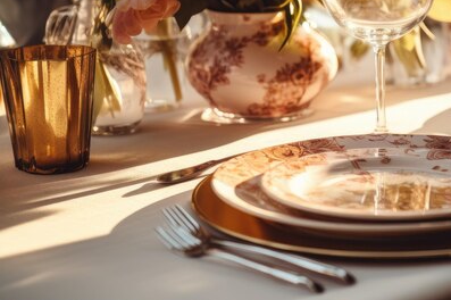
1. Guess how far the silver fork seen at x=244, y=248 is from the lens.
1.20m.
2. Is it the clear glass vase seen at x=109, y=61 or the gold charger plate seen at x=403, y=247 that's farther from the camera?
The clear glass vase.
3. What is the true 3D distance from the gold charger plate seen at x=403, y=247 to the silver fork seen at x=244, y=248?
0.12m.
